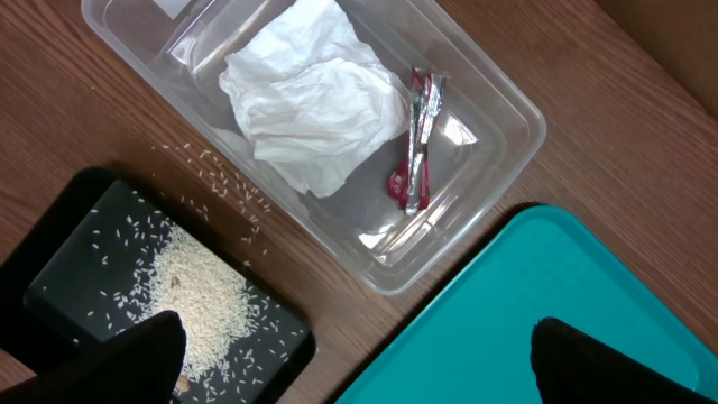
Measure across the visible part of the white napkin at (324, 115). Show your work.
True size ≈ 15.6 cm
Opposite edges: (257, 33), (362, 161)
Size in the image = √((362 − 257)² + (161 − 33)²) = 166 px
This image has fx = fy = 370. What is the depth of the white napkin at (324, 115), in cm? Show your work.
Distance from the camera = focal length × true size ÷ size in the image = 370 × 15.6 ÷ 166 = 34.8 cm
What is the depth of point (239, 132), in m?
0.35
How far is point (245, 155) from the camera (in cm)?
34.6
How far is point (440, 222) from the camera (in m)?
0.38
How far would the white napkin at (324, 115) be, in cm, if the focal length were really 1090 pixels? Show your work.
Distance from the camera = focal length × true size ÷ size in the image = 1090 × 15.6 ÷ 166 = 102.4 cm
